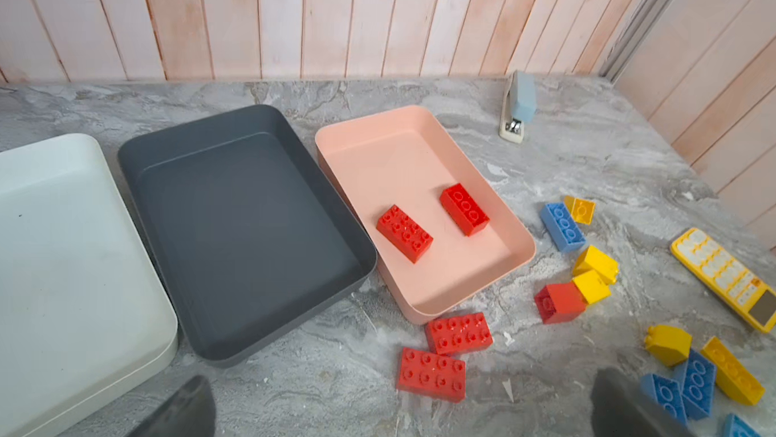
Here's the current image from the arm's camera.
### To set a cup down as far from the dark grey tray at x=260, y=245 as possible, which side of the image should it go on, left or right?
right

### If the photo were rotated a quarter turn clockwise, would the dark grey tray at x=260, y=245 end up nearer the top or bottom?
top

